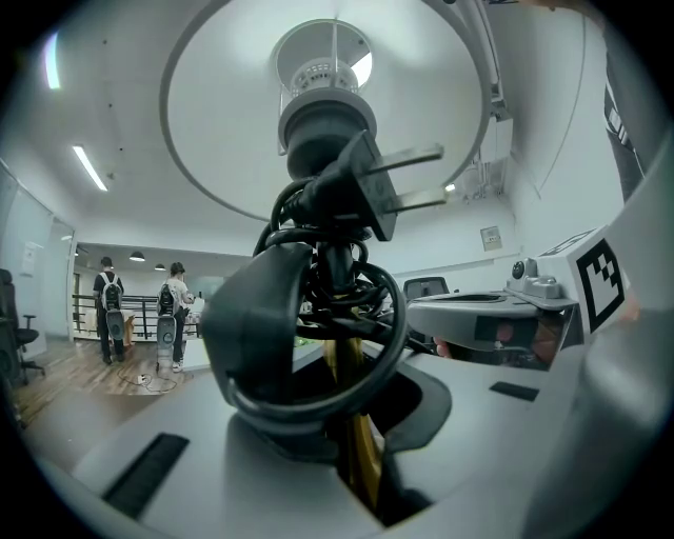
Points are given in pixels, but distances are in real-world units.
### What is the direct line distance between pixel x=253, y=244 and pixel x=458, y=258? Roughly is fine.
532cm or so.

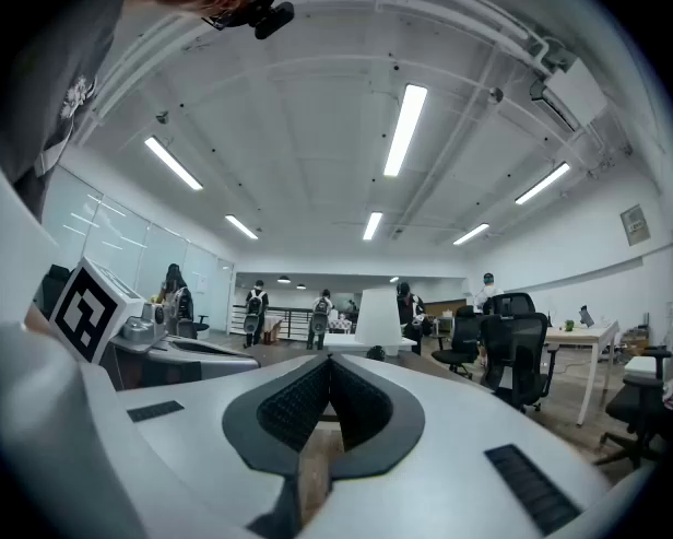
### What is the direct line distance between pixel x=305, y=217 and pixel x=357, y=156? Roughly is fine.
228cm or so.

